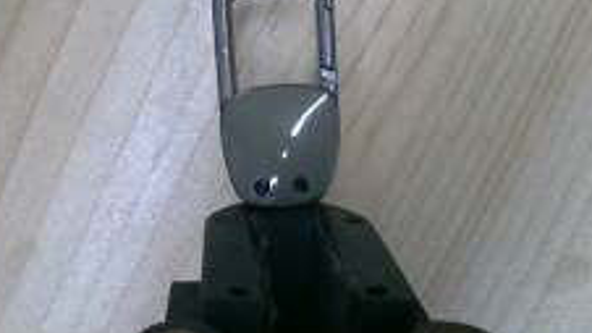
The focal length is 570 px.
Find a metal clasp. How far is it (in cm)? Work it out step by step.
Location: (281, 121)
Endpoints: (218, 88), (335, 79)
Apparent size = √((335 - 218)² + (88 - 79)²) = 117 px
Actual size ≈ 2.0 cm
Depth = focal length · actual size / apparent size = 570 · 2.0 / 117 = 9.7 cm
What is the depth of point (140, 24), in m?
0.12
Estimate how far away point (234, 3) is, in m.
0.11
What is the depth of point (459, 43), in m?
0.11
